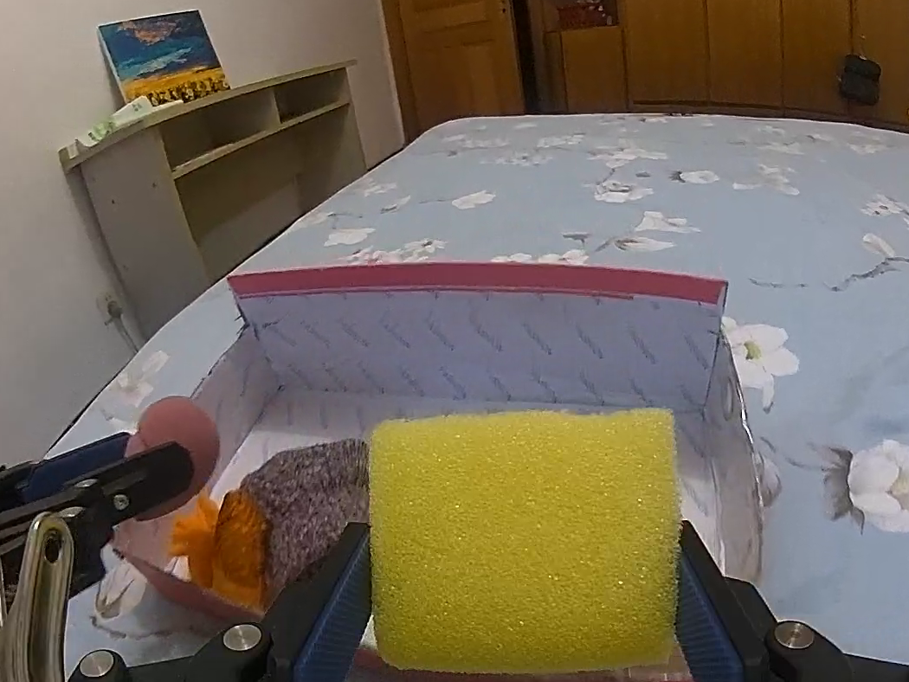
Prompt: Estimate the yellow sponge's real width, not how big it looks in the image.
1. 0.064 m
2. 0.108 m
Response: 1

Prompt: Now determine: the yellow sponge or the box seen at 340,349, which is farther from the camera?
1. the box
2. the yellow sponge
Response: 1

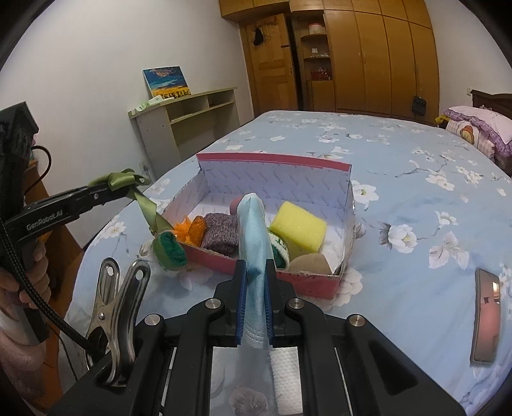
Prompt: Now determine: the box seen at 317,185 or the yellow sponge, which is farther from the camera?
1. the yellow sponge
2. the box
Response: 2

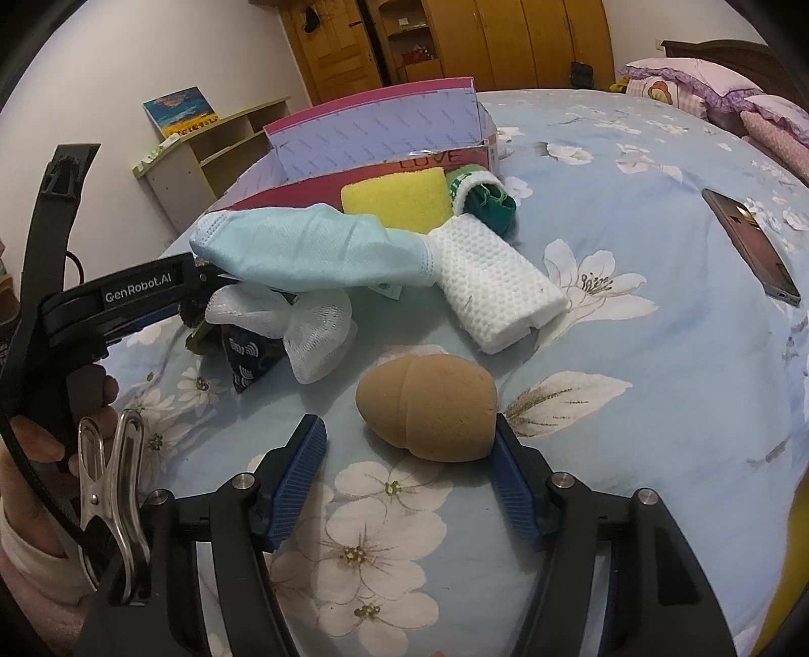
Prompt: Now determine: the yellow sponge seen at 414,201 or the tan egg-shaped sponge seen at 434,405, which is farther from the camera?
1. the tan egg-shaped sponge
2. the yellow sponge
Response: 2

